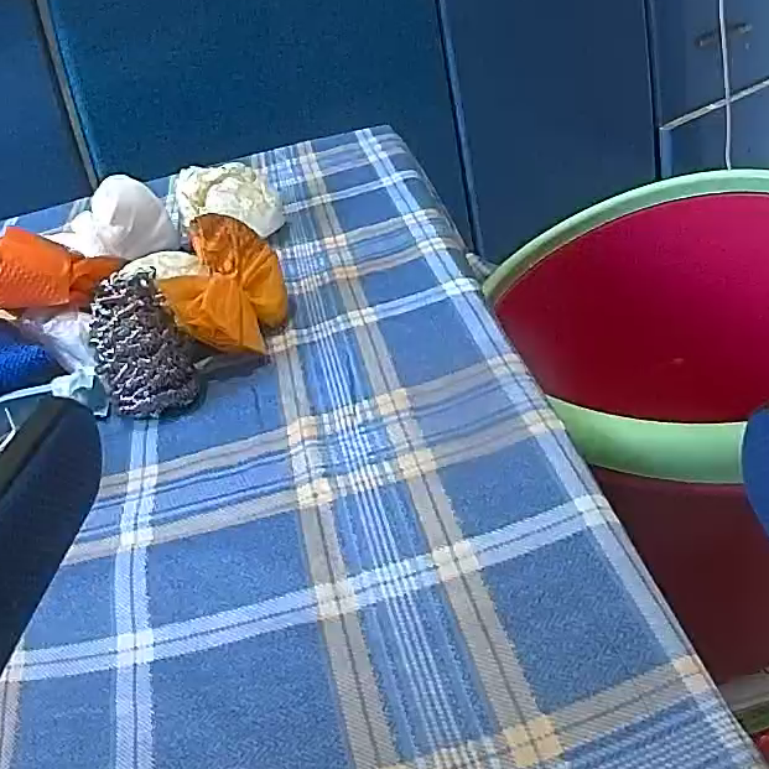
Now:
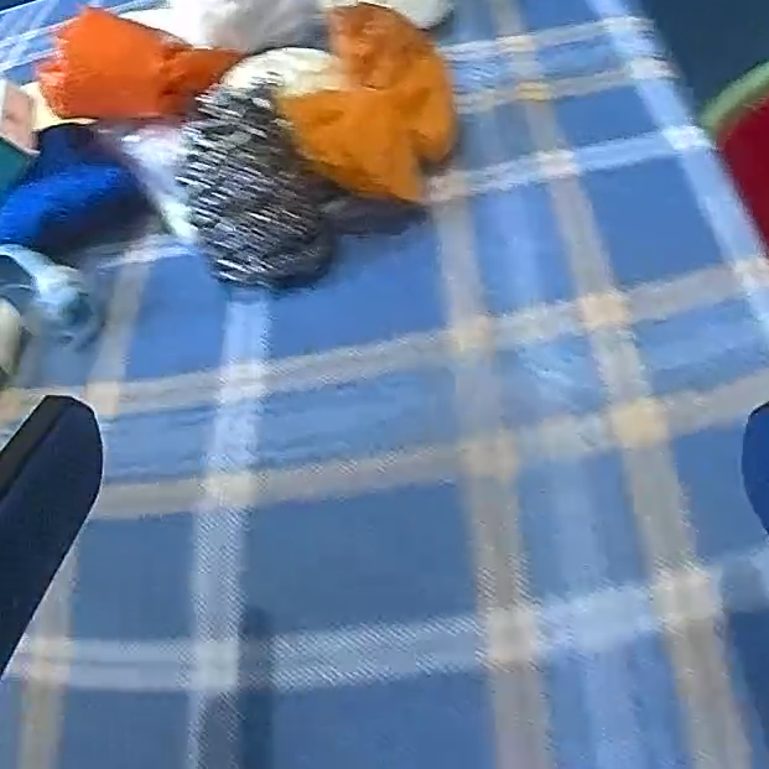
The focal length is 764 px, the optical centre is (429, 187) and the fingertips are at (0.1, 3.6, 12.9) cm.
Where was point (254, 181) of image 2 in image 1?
[142, 336]
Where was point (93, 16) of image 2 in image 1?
[15, 233]
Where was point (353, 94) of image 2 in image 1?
[209, 278]
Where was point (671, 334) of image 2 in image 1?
[442, 410]
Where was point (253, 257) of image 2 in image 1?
[145, 392]
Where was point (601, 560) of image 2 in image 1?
[393, 544]
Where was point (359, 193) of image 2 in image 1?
[219, 349]
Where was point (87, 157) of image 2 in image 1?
[17, 339]
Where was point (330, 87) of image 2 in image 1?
[192, 274]
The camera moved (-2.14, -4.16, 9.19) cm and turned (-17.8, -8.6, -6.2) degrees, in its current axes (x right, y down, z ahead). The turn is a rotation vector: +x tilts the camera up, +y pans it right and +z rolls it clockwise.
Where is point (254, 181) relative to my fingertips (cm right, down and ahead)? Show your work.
In image 1: (142, 336)
Lens distortion: too large to triangulate
Estimated depth ≈ 21.7 cm
Right of the camera = (x − centre x) × depth / focal length = (254 − 429) × 21.7 / 764 = -5.0 cm
Down from the camera = (y − centre y) × depth / focal length = (181 − 187) × 21.7 / 764 = -0.2 cm
From the fingertips = (right, down, depth) − fingertips = (-5.0, -0.2, 21.7) − (0.1, 3.6, 12.9) = (-5.1, -3.8, 8.8) cm
Is that point where the fingertips would close? no
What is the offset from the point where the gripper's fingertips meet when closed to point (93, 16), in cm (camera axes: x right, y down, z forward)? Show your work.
In image 1: (15, 233)
Lens distortion: too large to triangulate
Estimated depth ≈ 25.3 cm
Right of the camera ≈ -12.2 cm
Down from the camera ≈ -6.2 cm
From the fingertips = (right, down, depth) − fingertips = (-12.2, -6.2, 25.3) − (0.1, 3.6, 12.9) = (-12.3, -9.8, 12.4) cm
Is that point where the fingertips would close? no
